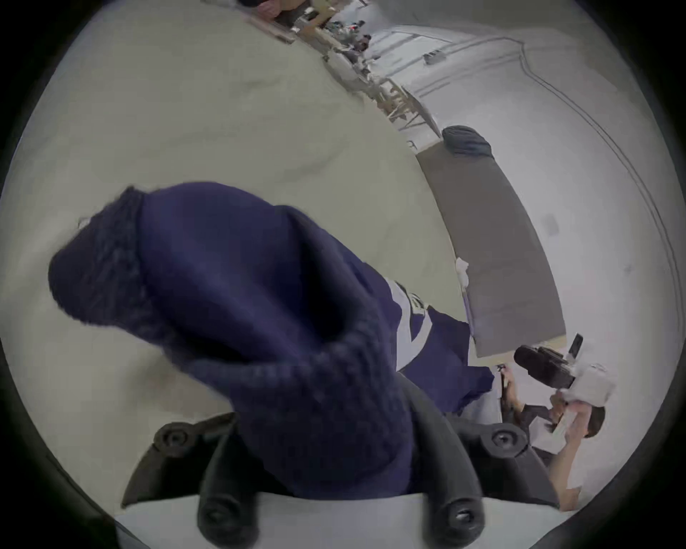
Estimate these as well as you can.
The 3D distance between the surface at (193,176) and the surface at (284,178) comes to 0.076 metres.
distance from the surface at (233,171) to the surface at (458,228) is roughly 0.887 metres
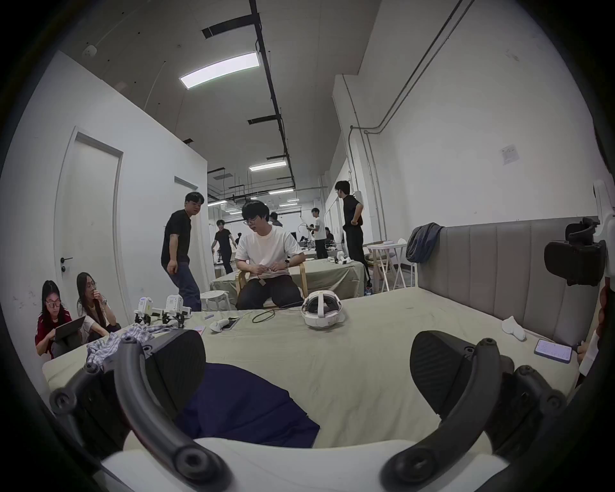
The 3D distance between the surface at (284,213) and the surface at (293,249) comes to 6.322 metres.
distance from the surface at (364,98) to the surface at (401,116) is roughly 1.772 metres
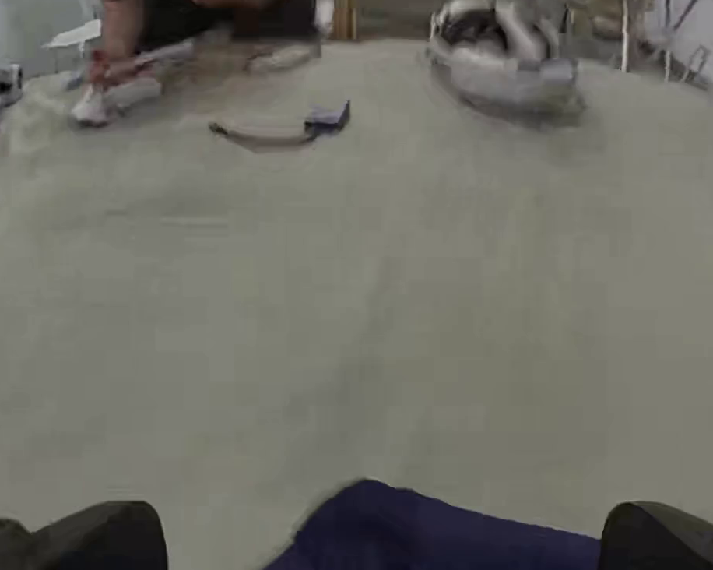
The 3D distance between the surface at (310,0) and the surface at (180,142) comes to 0.581 metres.
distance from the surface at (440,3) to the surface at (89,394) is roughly 1.796 metres
